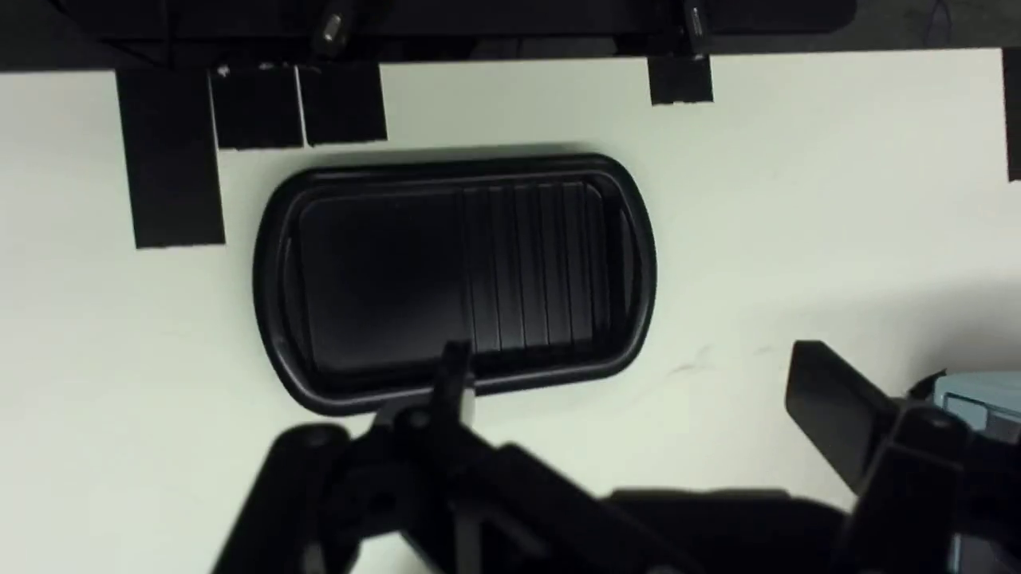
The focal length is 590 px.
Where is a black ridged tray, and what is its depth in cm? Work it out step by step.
Pixel: (455, 272)
Endpoints: (254, 296), (656, 269)
Apparent span = sqrt((656 - 254)^2 + (296 - 269)^2) = 403 px
True span ≈ 26.8 cm
Depth = focal length * true span / apparent span = 590 * 26.8 / 403 = 39.2 cm
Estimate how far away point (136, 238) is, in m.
0.363
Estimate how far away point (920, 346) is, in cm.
50.8
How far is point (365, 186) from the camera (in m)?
0.379
